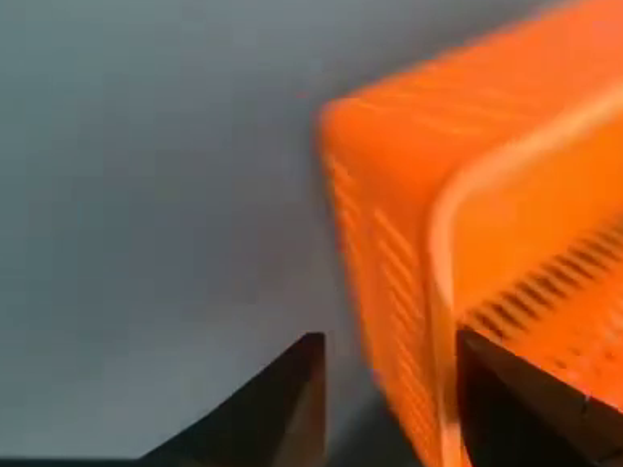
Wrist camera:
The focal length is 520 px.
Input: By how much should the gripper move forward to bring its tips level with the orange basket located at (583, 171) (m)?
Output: 0.082 meters forward.
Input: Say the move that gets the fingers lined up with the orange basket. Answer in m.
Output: Move 0.074 meters right and 0.022 meters up to align with the orange basket.
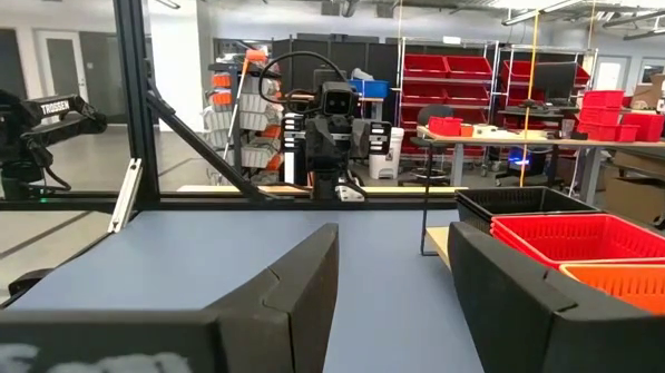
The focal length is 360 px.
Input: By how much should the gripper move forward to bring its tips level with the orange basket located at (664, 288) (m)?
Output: 0.147 meters forward.
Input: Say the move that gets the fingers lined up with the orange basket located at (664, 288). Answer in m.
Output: Move 0.242 meters right and 0.137 meters down to align with the orange basket located at (664, 288).
